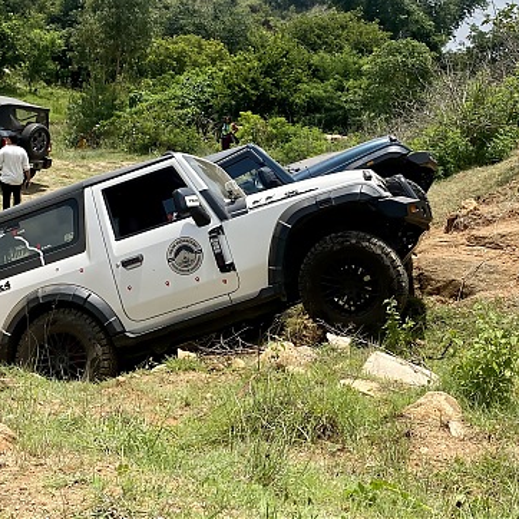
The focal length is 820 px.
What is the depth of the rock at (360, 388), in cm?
545.1
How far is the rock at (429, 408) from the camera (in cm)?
494.9
